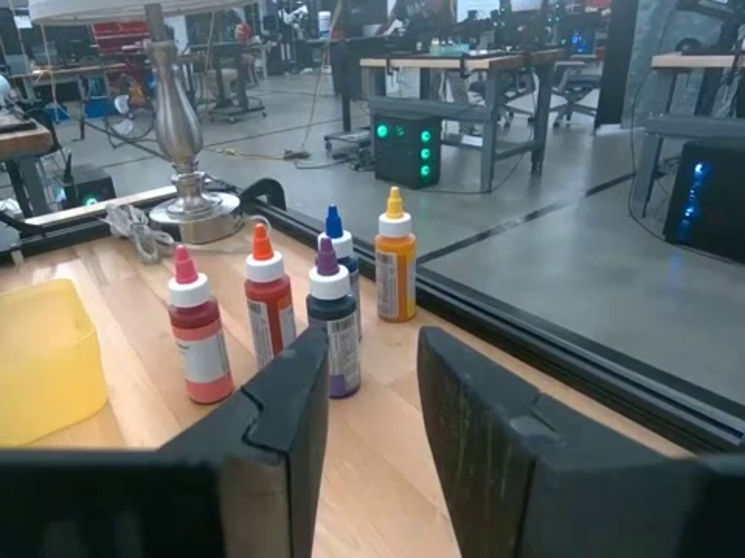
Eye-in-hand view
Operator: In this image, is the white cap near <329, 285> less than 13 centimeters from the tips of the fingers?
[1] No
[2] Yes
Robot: [1] No
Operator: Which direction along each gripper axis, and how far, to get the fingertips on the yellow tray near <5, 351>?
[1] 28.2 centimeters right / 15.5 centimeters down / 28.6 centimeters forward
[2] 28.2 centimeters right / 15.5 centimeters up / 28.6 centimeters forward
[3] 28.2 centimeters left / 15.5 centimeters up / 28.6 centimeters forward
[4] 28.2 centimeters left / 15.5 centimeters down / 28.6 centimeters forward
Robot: [4] 28.2 centimeters left / 15.5 centimeters down / 28.6 centimeters forward
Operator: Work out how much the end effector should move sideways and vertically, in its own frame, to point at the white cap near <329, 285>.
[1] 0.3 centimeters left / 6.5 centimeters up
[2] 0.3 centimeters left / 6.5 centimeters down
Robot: [2] 0.3 centimeters left / 6.5 centimeters down
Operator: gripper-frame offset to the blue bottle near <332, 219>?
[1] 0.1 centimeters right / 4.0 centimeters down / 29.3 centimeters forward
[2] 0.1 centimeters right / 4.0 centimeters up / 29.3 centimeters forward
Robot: [1] 0.1 centimeters right / 4.0 centimeters down / 29.3 centimeters forward
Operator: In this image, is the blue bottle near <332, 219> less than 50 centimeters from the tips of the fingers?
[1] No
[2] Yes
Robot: [2] Yes
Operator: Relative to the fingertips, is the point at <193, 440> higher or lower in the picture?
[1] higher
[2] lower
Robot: [2] lower
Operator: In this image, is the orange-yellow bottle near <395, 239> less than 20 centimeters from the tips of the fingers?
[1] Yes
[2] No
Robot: [2] No
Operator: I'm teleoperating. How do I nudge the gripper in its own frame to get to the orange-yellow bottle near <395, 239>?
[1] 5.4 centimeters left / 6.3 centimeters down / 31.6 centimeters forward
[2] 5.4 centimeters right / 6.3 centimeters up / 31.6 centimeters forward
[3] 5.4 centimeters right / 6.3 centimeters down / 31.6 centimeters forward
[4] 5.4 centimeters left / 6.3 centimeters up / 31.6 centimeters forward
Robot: [3] 5.4 centimeters right / 6.3 centimeters down / 31.6 centimeters forward
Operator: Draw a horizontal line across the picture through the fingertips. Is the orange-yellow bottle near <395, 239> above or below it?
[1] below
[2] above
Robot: [2] above
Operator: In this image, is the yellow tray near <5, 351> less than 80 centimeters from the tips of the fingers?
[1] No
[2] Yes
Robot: [2] Yes
